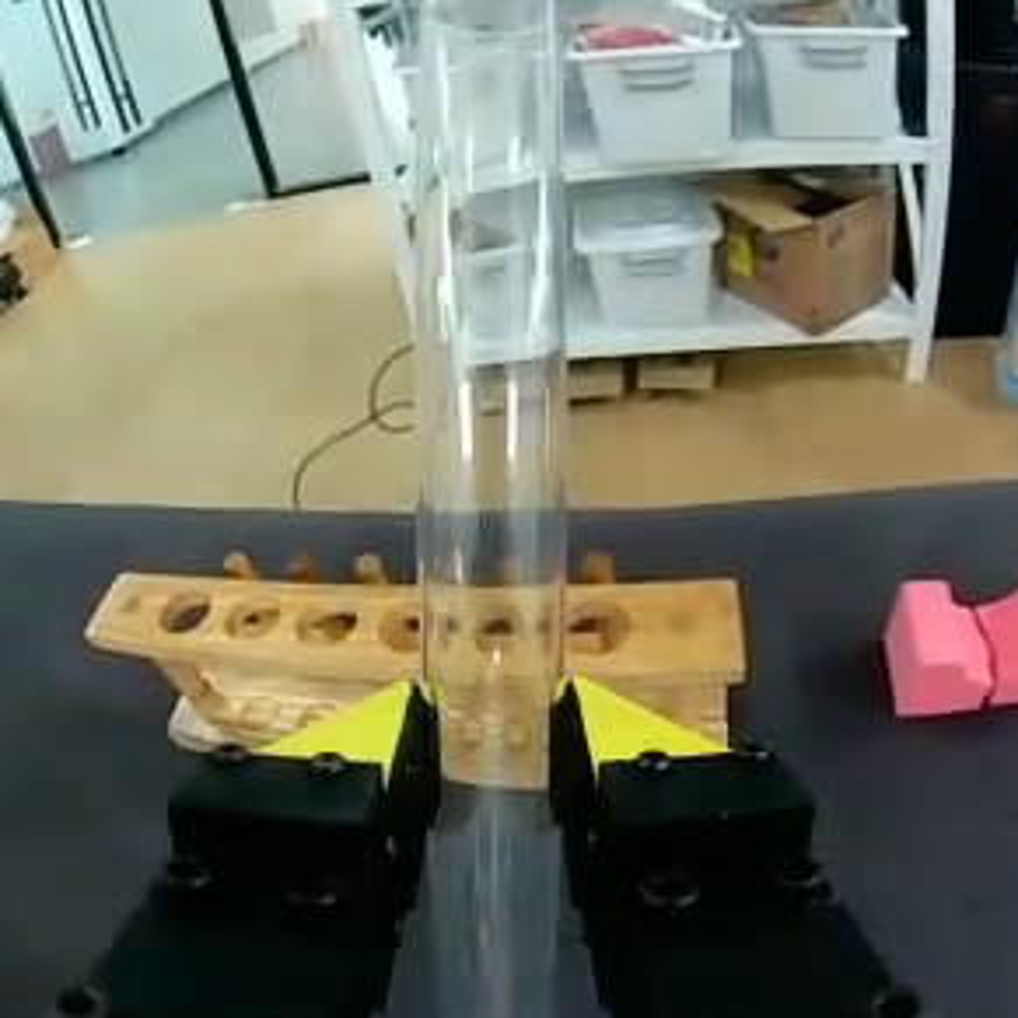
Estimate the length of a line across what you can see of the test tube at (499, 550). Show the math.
Physical size ≈ 2.2 cm
Edges: (421, 550), (564, 550)
Size in the image = 564 - 421 = 143 px
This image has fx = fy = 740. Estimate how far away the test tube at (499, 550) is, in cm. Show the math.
Depth = focal length · physical size / size in the image = 740 · 2.2 / 143 = 11.4 cm
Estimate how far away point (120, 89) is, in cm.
314.7
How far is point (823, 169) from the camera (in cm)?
149.2
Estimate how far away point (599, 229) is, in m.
1.515
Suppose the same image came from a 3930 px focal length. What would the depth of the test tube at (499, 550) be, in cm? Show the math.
Depth = focal length · physical size / size in the image = 3930 · 2.2 / 143 = 60.5 cm
